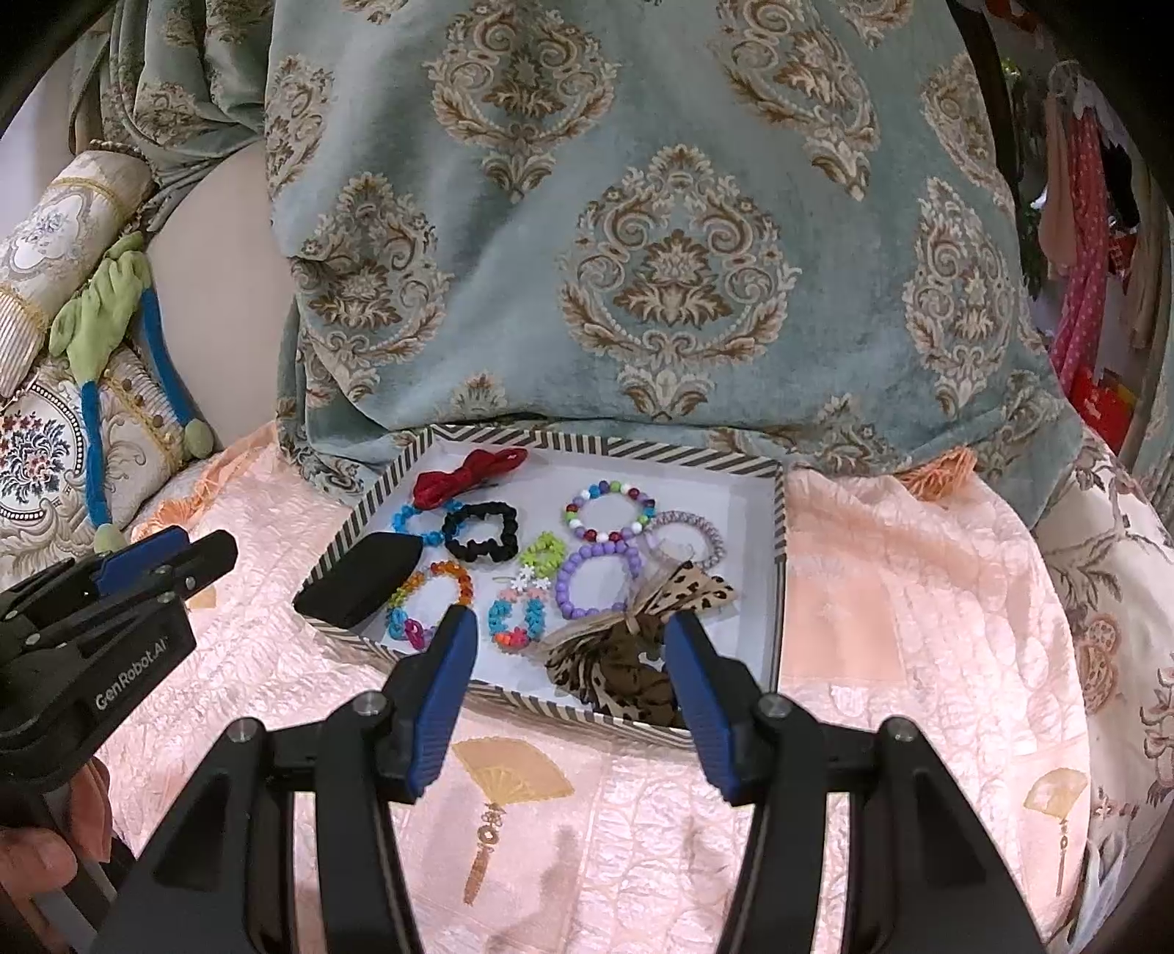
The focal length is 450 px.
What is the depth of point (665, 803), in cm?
19.3
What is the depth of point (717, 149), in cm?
29.7
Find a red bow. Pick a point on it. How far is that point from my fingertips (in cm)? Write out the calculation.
Where the fingertips would meet: at (571, 624), depth ≈ 12.9 cm
Red bow: at (434, 488), depth ≈ 37.4 cm
Forward = object depth - fingertip depth = 37.4 - 12.9 = 24.5 cm
Right of the fingertips ≈ -11.5 cm
Down from the fingertips ≈ -4.7 cm
Distance = √(forward² + right² + down²) = √(24.5² + (-11.5)² + (-4.7)²) = 27.5 cm
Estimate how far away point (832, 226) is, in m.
0.281
